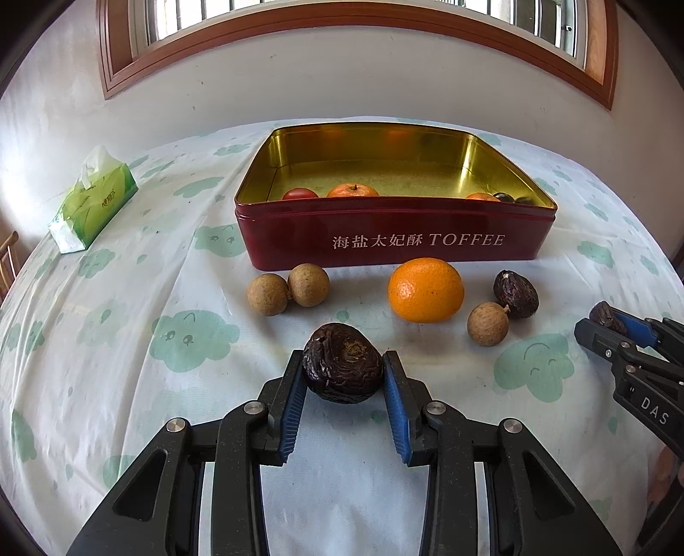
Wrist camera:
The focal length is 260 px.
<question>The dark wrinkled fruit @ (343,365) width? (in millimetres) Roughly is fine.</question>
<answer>33 mm.</answer>
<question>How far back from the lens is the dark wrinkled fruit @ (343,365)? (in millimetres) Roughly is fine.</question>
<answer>101 mm.</answer>
